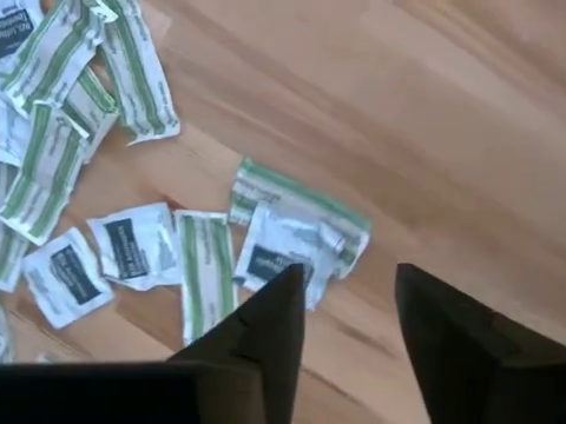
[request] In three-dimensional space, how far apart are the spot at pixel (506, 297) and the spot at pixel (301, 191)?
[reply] 12.4cm
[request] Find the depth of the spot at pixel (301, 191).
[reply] 21.1cm
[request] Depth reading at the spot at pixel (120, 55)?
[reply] 22.1cm
